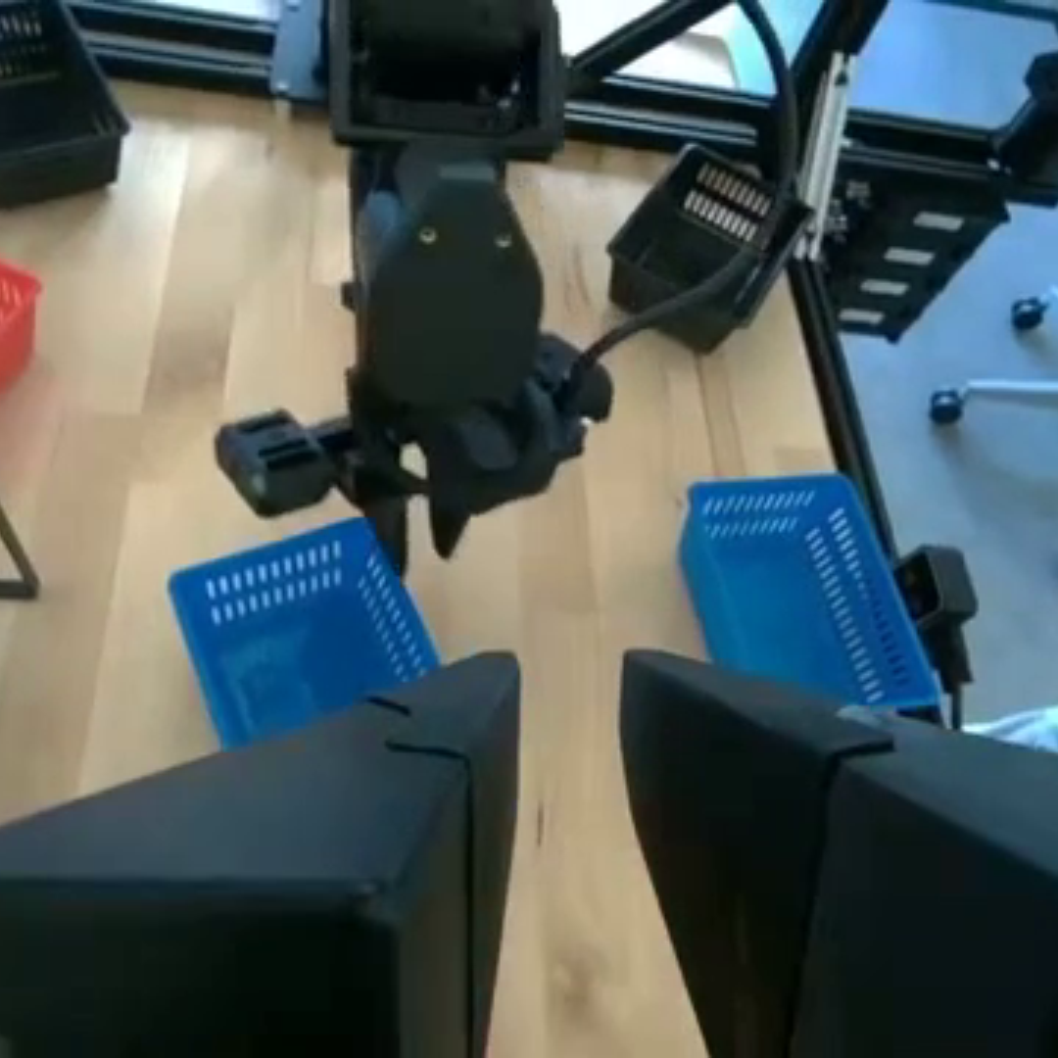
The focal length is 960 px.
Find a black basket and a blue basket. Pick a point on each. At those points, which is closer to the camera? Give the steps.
Black basket: at (10, 74), depth ~ 70.2 cm
Blue basket: at (800, 606), depth ~ 61.9 cm
Compare the depths: 61.9 < 70.2
Closer to the camera: blue basket
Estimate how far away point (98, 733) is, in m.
0.49
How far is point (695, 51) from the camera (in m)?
0.92
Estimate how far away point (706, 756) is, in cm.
8.2
